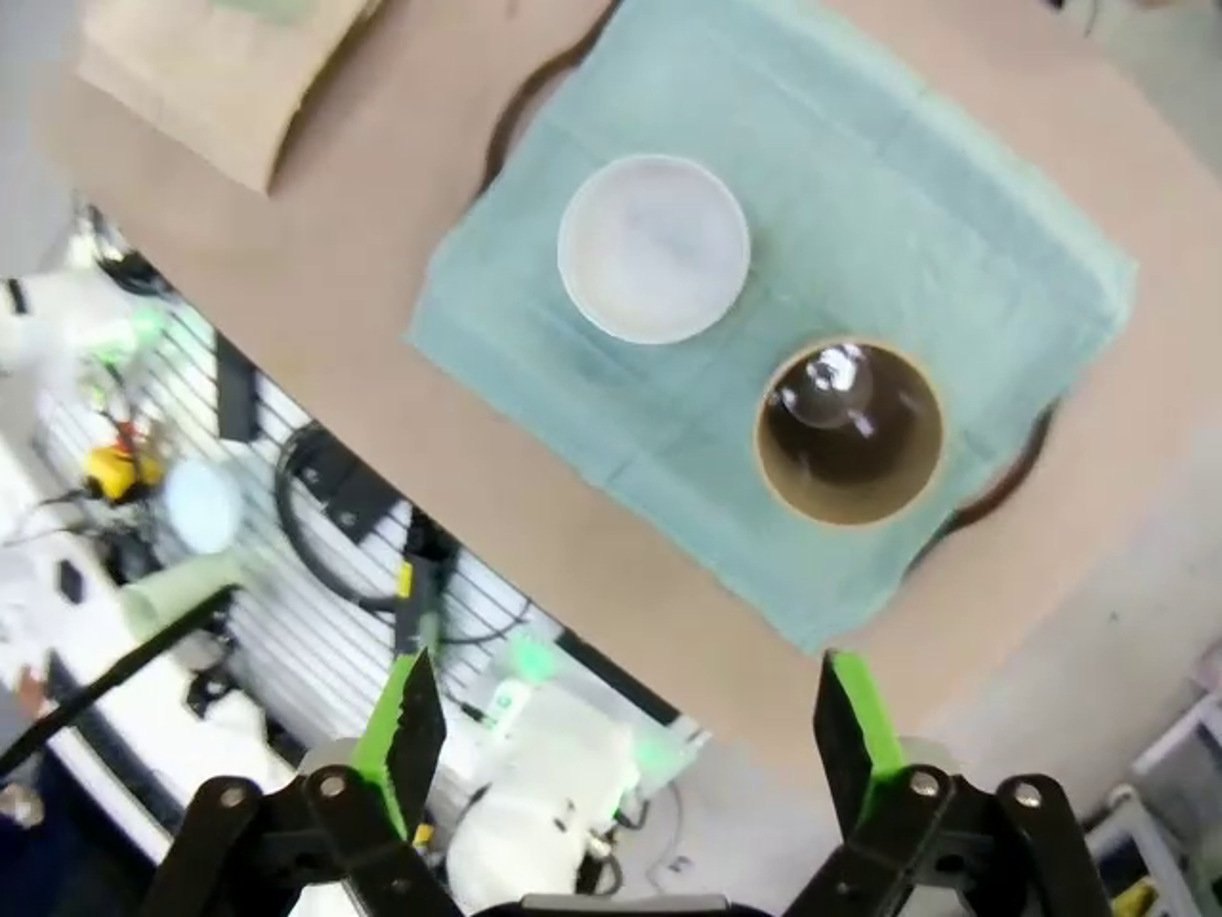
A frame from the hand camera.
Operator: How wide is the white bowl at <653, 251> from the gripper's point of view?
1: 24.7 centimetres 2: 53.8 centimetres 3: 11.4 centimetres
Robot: 3
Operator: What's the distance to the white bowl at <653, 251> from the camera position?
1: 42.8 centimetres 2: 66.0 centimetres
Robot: 1
